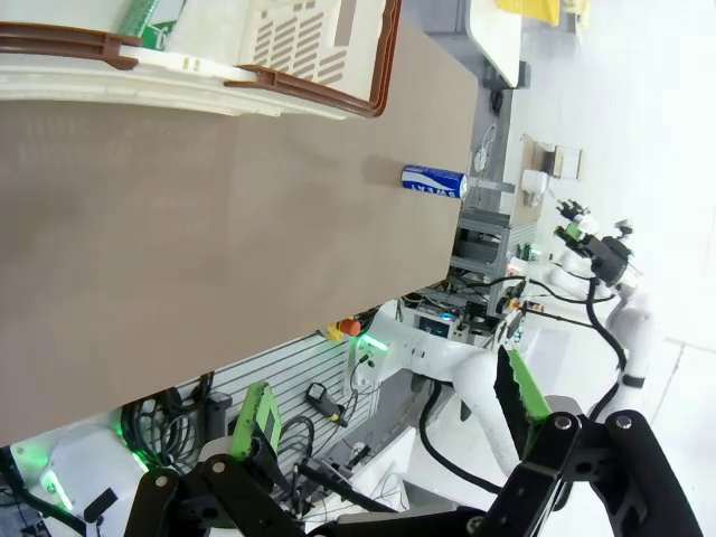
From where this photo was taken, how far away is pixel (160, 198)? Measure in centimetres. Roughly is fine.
40 centimetres
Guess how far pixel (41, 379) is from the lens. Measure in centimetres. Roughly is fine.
31 centimetres
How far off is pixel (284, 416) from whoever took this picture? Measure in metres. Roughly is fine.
0.92 metres
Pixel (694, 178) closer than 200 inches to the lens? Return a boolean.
true
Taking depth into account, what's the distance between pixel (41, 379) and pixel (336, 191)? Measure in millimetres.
502 millimetres
